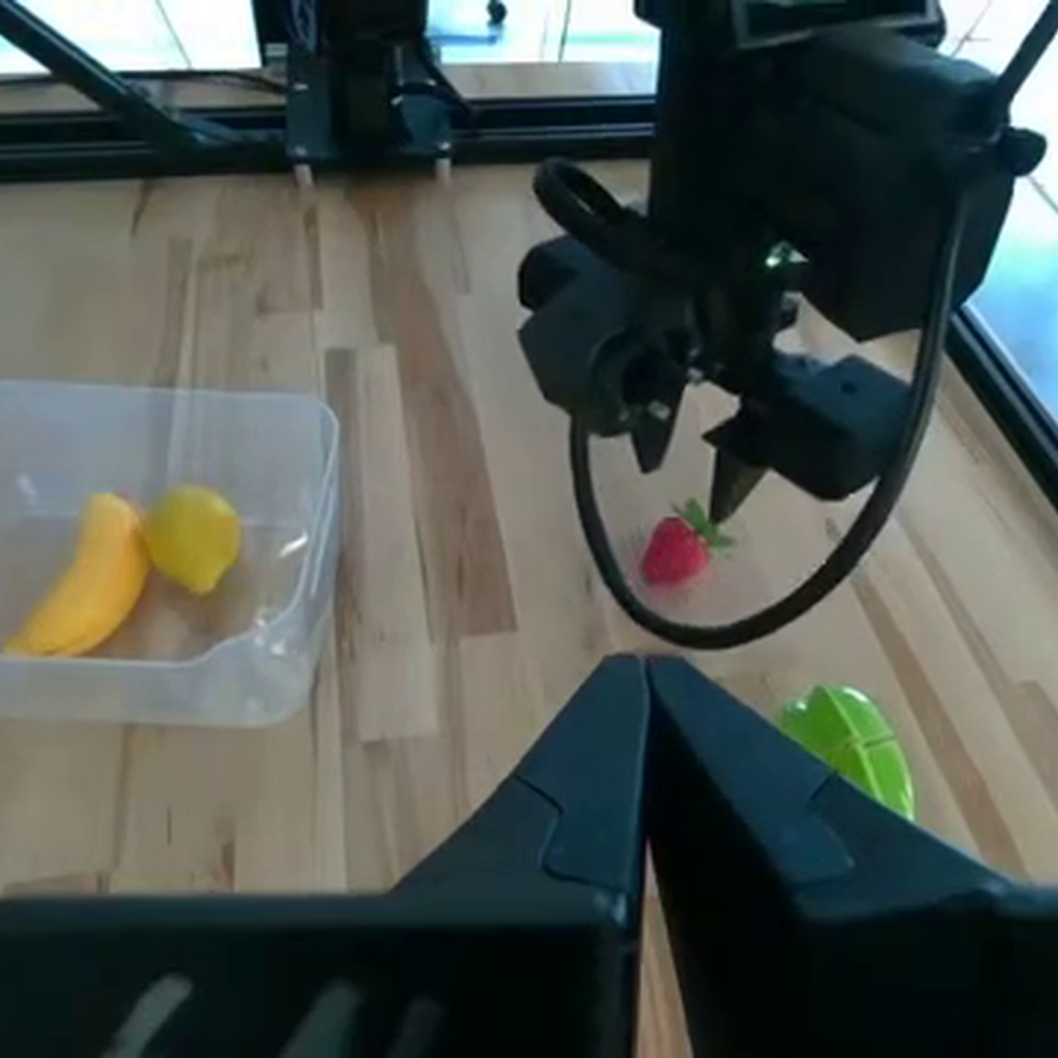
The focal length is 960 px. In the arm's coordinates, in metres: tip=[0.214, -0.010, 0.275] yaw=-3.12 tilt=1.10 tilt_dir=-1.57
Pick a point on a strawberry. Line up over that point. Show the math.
Strawberry: at (683, 551)
Going straight down, the gripper lands: below the picture
Gap right in the picture ≈ 0.066 m
Gap up in the picture ≈ 0.260 m
Picture right, in the arm's axes = (cos(yaw), sin(yaw)) = (cos(-3.12), sin(-3.12)) = (-1.000, -0.022)
Picture up, in the arm's axes = (-sin(yaw), cos(yaw)) = (0.022, -1.000)
Move = gap right × picture right + gap up × picture up = 0.066 × (-1.000, -0.022) + 0.260 × (0.022, -1.000) = (-0.060, -0.261) m
Goal = tip + move = (0.214, -0.010) + (-0.060, -0.261) = (0.154, -0.271) m
Length of the move = √((-0.060)² + (-0.261)²) = 0.268 m
Lined up before moving (within 0.02 m)? 0.268 ≥ 0.02, so no
